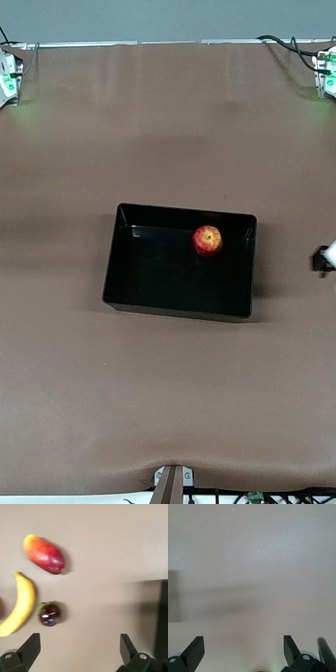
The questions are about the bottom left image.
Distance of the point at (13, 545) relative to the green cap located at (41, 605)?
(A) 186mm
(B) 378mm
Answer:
A
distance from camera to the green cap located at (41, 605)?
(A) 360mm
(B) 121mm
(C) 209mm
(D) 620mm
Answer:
A
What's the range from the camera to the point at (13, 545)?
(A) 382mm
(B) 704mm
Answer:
A
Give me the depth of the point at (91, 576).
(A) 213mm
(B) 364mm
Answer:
B
